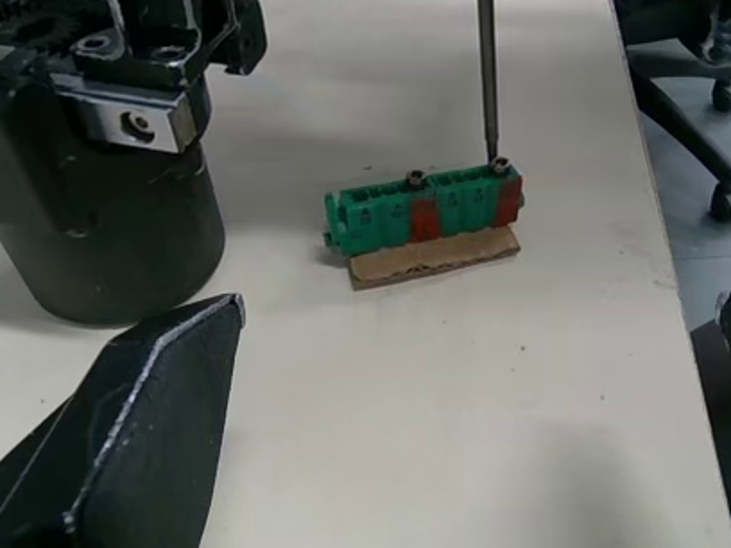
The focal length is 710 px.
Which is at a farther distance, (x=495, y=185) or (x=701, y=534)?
(x=495, y=185)

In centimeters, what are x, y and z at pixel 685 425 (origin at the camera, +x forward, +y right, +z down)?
(13.7, 6.4, 3.0)

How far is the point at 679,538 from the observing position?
0.402ft

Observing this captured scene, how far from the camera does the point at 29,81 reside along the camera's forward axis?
114mm

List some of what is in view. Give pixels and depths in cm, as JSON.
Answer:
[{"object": "small green block", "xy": [423, 208], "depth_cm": 16.5}]

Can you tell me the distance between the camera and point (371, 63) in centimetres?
23.4

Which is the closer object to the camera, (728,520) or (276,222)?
(728,520)

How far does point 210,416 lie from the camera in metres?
0.092

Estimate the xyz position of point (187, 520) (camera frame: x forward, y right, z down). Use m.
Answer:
(0.082, -0.020, 0.028)

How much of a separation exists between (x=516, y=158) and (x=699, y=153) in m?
1.037

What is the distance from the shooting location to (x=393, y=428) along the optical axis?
0.142m

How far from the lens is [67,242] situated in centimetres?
14.2

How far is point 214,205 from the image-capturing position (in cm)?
16.5

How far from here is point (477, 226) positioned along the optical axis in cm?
17.2

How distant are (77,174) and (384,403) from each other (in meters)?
0.072

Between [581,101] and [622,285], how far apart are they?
7.7cm

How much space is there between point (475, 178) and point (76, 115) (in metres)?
0.087
